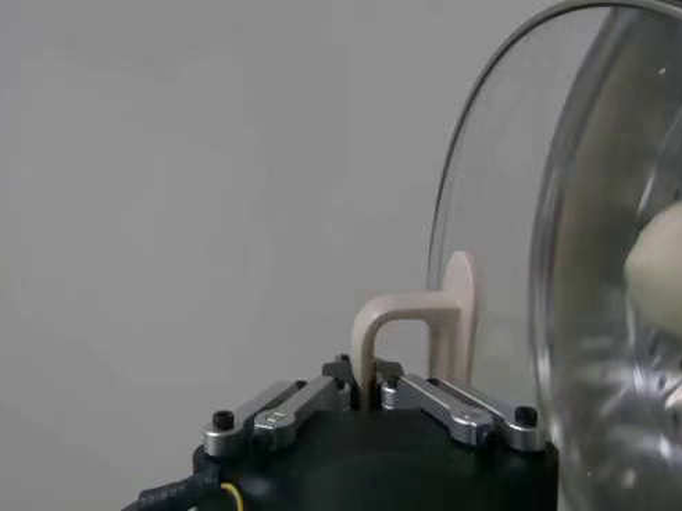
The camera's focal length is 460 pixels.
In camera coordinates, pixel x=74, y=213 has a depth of 20.6 in.
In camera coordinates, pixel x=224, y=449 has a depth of 5.9 in.
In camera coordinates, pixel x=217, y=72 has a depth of 19.6 in.
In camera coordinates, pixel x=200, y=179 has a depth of 19.9 in.
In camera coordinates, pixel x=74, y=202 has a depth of 20.6 in.
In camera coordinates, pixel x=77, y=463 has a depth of 21.3 in.
